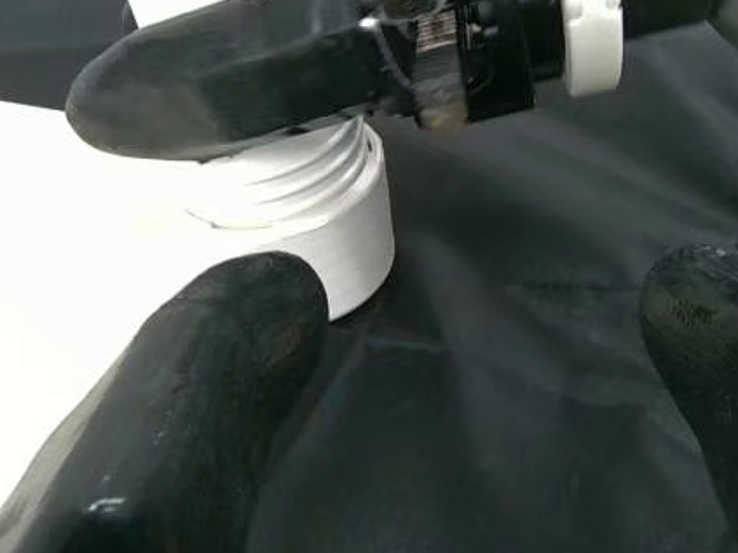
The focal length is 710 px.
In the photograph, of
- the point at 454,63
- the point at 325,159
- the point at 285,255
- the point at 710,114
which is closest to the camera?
the point at 285,255

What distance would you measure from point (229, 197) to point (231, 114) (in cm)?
3.6

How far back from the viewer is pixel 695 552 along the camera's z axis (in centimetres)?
14.2

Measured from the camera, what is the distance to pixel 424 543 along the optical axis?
15.8 centimetres

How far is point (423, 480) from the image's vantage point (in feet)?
0.55

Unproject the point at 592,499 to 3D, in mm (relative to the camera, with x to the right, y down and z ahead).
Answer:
(49, 48, 155)

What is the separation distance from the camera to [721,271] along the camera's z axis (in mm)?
82

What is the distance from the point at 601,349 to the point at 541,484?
0.135ft

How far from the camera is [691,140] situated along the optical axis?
232 mm

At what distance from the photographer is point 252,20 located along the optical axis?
12.6cm

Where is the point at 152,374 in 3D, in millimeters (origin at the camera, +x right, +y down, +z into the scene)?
(-20, 9, 68)

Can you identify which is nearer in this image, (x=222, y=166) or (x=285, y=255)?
(x=285, y=255)

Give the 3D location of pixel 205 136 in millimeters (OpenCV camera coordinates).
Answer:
(-31, -27, 138)

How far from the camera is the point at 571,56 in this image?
0.407 feet

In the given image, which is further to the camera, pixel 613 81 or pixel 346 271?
pixel 346 271

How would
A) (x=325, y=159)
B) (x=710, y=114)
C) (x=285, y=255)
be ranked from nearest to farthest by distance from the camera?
(x=285, y=255) < (x=325, y=159) < (x=710, y=114)

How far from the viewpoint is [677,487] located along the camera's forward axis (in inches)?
5.97

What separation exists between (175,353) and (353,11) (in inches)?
2.91

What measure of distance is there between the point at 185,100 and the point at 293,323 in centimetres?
6.0

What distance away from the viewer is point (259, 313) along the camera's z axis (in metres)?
0.08

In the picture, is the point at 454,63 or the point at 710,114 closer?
the point at 454,63

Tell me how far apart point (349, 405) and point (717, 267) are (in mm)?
119

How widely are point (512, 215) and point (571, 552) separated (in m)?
0.11
